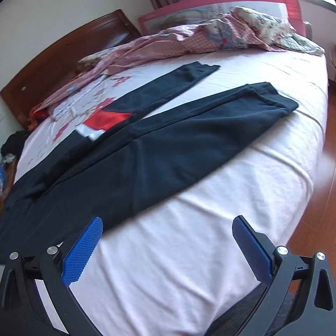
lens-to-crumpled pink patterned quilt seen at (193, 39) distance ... 508 millimetres
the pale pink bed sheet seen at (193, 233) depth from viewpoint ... 176 millimetres
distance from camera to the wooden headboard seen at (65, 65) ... 1242 millimetres
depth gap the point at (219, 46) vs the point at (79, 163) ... 170 millimetres
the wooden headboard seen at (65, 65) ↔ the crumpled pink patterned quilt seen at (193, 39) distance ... 1602 millimetres
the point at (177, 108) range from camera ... 320 millimetres
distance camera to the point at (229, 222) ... 169 millimetres
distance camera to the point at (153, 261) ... 168 millimetres
